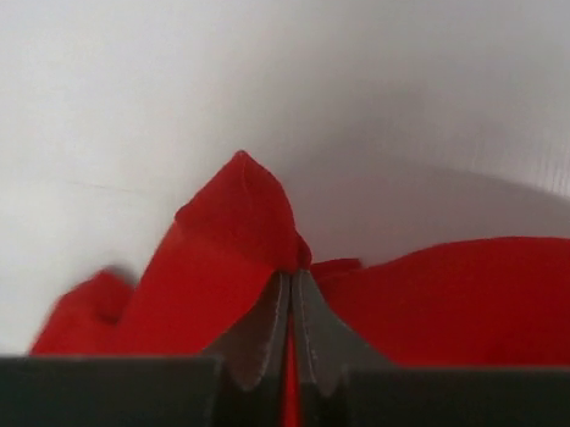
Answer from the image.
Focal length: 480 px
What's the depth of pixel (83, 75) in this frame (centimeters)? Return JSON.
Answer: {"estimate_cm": 36.6}
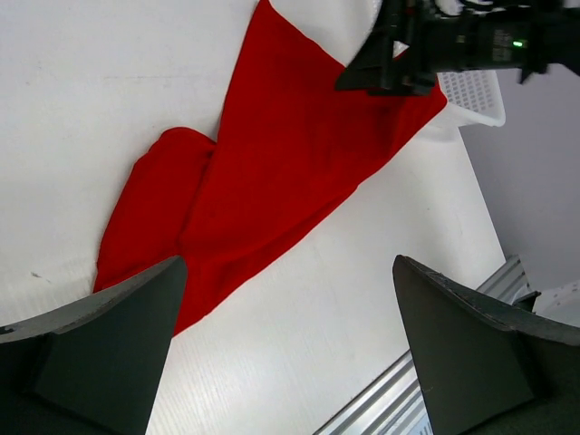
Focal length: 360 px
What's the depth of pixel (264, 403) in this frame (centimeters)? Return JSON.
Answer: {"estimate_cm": 38.8}
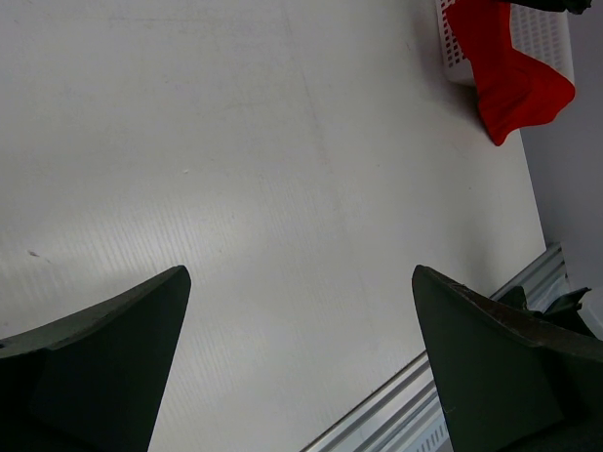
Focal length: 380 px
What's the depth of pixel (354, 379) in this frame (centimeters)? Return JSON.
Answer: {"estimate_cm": 44.8}
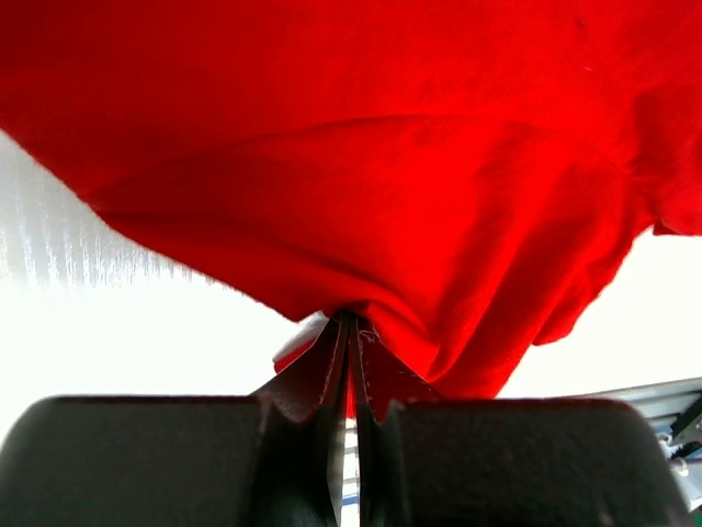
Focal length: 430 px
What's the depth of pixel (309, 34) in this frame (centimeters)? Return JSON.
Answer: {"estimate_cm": 9.6}
